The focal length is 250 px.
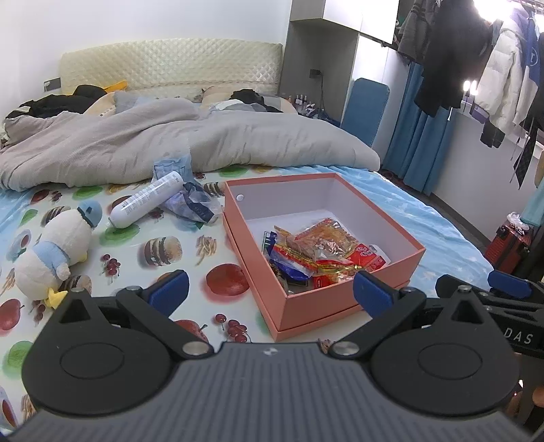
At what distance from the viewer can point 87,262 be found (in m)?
0.439

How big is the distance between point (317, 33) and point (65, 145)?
82.64 inches

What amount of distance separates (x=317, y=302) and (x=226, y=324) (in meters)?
0.160

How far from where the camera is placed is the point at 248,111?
119.9 cm

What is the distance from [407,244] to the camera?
46.1cm

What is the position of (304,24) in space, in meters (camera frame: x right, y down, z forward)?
(0.270, -1.579, 1.698)

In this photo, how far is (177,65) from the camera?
62.36 inches

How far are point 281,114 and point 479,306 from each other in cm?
126.3

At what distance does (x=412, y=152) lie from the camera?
2.139 m

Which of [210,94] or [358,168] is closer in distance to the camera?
[358,168]

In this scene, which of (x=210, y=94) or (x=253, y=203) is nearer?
(x=253, y=203)

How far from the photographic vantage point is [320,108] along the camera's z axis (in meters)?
2.081

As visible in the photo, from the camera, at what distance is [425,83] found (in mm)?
1124

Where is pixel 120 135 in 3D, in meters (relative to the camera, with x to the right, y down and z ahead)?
(-0.499, -0.253, 0.701)

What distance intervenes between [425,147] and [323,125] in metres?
1.497

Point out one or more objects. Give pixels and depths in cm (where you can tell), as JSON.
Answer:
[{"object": "plush duck", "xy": [54, 252]}, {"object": "white bottle", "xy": [146, 200], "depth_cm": 56.6}, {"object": "pink box", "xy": [339, 302], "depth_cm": 37.1}, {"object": "snack packets", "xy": [319, 252], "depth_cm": 49.1}]

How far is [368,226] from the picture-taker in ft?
1.878

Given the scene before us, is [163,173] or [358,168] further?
[358,168]
